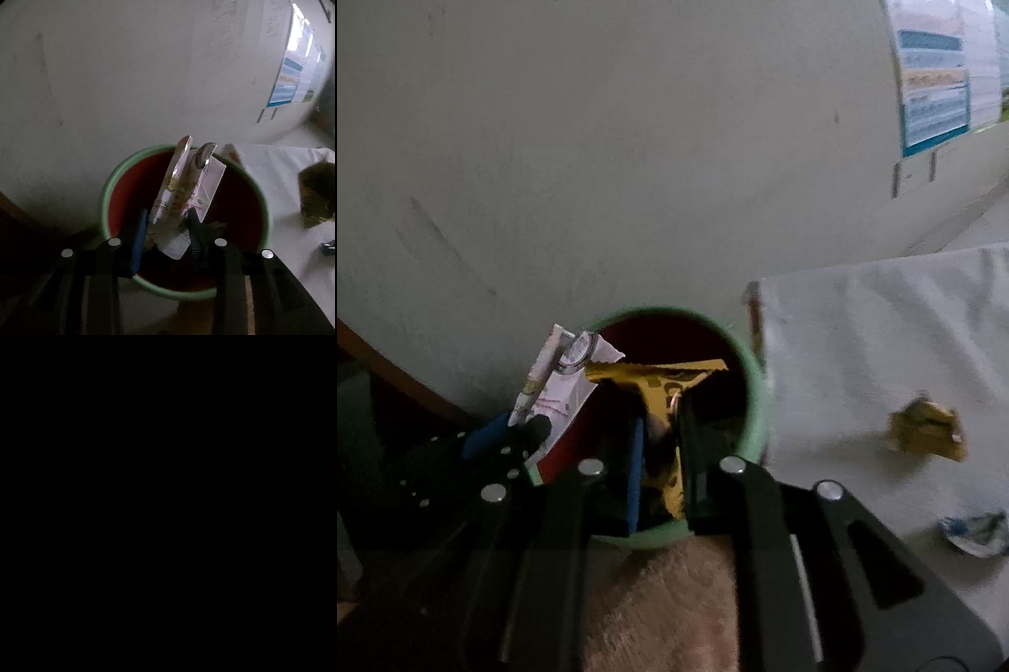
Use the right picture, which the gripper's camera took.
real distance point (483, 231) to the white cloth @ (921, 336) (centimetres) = 49.5
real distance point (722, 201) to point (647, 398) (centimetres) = 38.1
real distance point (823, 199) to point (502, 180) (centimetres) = 49.2
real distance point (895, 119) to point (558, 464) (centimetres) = 76.6
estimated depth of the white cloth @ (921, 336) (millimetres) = 230
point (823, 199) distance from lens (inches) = 18.4
